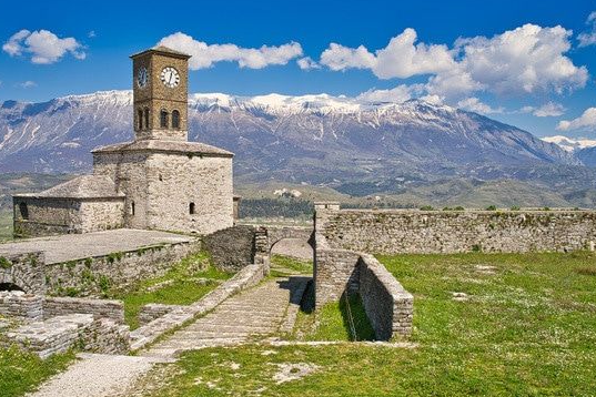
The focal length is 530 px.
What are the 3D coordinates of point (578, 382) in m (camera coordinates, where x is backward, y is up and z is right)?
(-8.74, -2.98, 4.55)

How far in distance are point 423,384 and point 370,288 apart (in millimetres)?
6532

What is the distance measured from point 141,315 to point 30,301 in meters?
6.02

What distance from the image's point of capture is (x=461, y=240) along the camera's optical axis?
75.5 ft

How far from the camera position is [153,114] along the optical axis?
142 feet

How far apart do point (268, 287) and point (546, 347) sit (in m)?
16.6

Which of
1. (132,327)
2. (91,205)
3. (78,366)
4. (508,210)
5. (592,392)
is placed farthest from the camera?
(91,205)

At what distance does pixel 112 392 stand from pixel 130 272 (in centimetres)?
1888

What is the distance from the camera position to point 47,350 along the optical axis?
991 cm

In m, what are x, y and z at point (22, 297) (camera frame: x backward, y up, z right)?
(-14.12, -2.67, -7.41)

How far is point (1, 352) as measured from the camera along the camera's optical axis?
971 centimetres

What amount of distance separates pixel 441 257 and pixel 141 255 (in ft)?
49.9

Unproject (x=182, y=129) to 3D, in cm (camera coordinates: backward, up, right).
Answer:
(-4539, 596, -992)

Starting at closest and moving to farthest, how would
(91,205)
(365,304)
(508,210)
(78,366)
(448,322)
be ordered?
(78,366)
(448,322)
(365,304)
(508,210)
(91,205)

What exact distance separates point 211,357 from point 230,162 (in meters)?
33.7

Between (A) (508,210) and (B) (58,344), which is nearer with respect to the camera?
(B) (58,344)

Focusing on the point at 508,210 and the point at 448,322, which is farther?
the point at 508,210

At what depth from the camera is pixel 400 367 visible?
9595 mm

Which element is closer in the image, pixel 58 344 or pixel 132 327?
pixel 58 344

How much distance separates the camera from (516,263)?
21024 mm

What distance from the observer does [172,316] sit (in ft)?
54.8

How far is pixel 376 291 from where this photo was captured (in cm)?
1412

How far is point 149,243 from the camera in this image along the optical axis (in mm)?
30405
